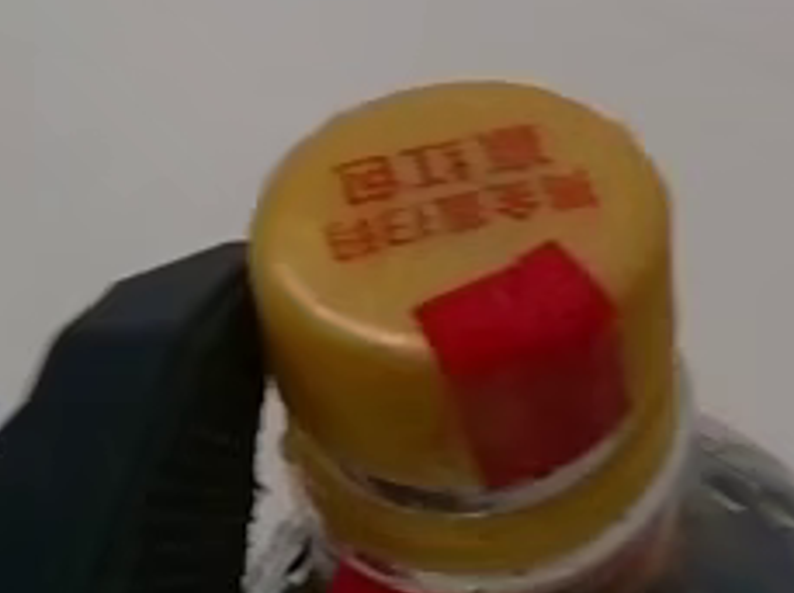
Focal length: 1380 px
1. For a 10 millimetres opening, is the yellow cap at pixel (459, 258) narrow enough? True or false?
False.
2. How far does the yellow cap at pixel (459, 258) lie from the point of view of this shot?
83 millimetres.
